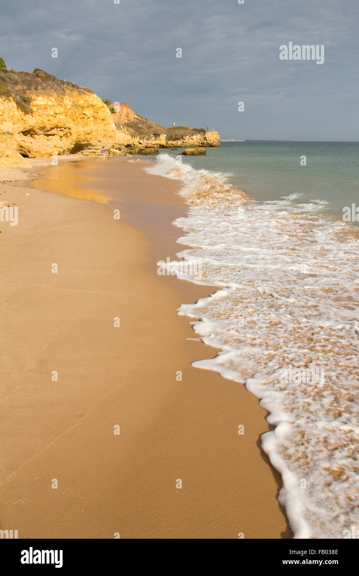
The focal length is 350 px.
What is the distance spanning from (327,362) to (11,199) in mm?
10874

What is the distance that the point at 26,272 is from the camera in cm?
521

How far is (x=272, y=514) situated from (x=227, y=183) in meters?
19.1

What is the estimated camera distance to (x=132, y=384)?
301cm

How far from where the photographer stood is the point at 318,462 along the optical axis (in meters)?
2.33

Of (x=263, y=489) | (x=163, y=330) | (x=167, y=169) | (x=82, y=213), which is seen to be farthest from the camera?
(x=167, y=169)

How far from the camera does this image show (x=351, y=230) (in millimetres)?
8648

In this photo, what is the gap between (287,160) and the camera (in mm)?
41844

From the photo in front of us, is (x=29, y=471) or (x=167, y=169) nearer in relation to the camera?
(x=29, y=471)

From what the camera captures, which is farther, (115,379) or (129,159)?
(129,159)

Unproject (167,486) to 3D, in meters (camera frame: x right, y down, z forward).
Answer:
(-0.07, 1.20, 2.15)

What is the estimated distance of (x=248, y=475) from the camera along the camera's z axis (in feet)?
7.38

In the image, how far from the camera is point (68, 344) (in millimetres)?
3498

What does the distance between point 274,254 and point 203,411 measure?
4.63 m

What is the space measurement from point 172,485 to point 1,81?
45.0 m

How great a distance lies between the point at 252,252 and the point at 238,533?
17.9 ft

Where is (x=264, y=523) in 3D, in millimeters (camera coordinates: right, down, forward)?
(473, 1312, 1969)

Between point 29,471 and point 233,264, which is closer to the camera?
point 29,471

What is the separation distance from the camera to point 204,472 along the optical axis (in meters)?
2.24

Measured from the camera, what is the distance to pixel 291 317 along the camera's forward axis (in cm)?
424

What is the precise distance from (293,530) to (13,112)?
3971 centimetres

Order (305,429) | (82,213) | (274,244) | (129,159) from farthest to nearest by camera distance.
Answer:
(129,159)
(82,213)
(274,244)
(305,429)

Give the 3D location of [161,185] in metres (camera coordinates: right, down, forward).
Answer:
(-0.91, -5.26, 18.22)
